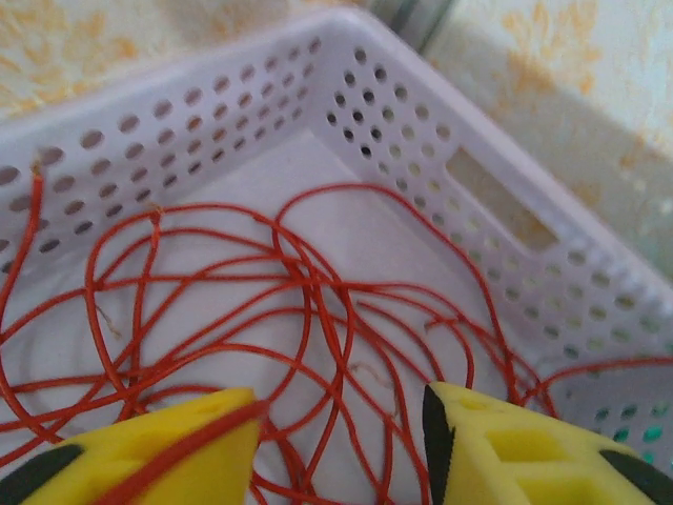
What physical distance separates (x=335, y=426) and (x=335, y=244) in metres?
0.10

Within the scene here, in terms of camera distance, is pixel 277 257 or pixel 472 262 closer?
pixel 277 257

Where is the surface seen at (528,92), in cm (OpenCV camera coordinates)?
(11.3, -9.2, 23.5)

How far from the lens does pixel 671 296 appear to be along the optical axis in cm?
18.3

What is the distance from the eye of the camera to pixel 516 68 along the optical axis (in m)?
0.23

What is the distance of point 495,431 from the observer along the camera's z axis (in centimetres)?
6.8

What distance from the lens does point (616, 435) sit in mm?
201

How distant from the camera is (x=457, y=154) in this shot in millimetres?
212

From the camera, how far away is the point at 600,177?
234 mm

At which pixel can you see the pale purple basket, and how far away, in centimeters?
(505, 210), 21.4 centimeters

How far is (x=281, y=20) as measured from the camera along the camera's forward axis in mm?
184

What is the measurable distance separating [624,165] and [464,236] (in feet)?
0.30

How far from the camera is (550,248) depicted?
0.670ft

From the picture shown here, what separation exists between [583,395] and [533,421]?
20.1 centimetres

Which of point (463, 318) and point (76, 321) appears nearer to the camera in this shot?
point (76, 321)

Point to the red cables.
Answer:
(264, 285)

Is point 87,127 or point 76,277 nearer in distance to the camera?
point 87,127

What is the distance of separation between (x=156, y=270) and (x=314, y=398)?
95 millimetres

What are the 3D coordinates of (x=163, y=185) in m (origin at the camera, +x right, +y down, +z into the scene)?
(-0.079, -0.032, 0.194)
